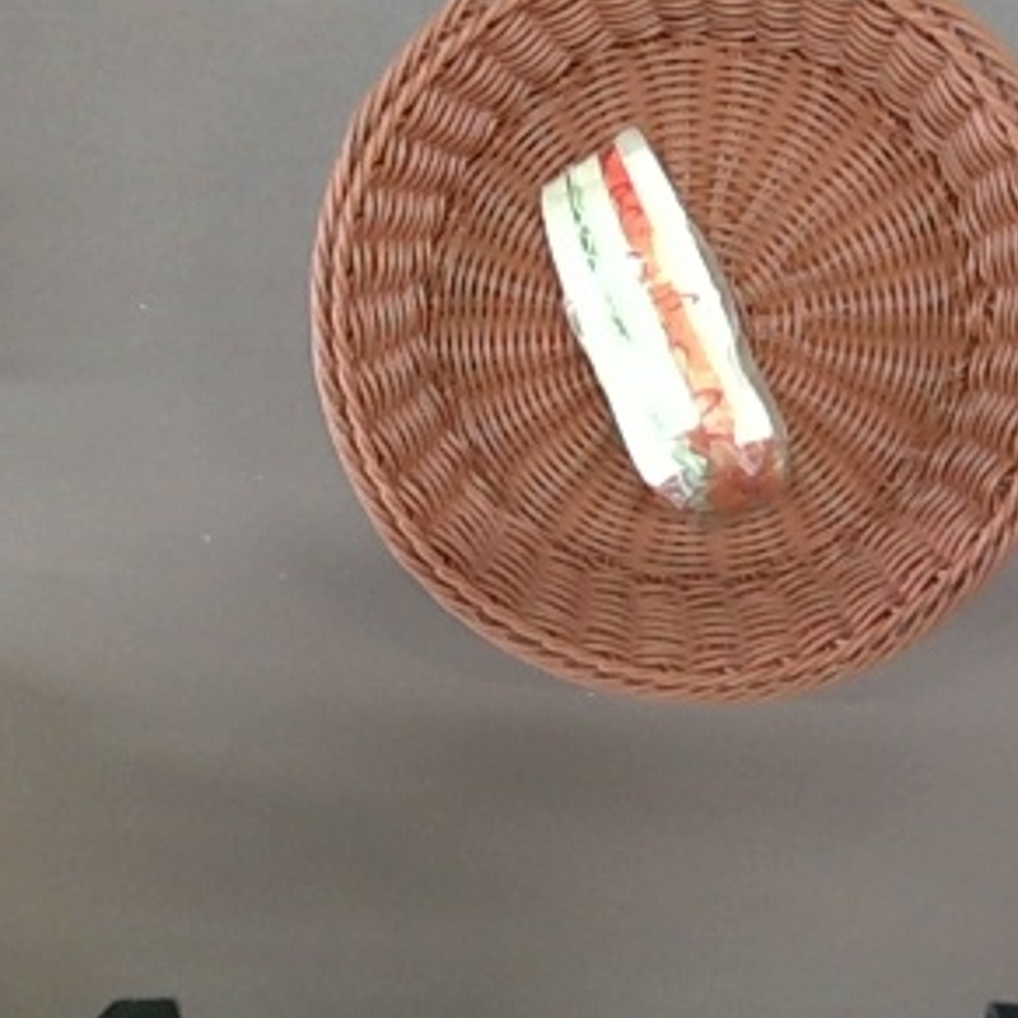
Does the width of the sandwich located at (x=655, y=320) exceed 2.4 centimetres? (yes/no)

Yes

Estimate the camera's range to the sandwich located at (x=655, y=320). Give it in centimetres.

46.7 centimetres

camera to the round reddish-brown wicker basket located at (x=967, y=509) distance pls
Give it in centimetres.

53.7 centimetres

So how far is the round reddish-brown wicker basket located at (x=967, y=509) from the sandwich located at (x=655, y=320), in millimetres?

152 millimetres

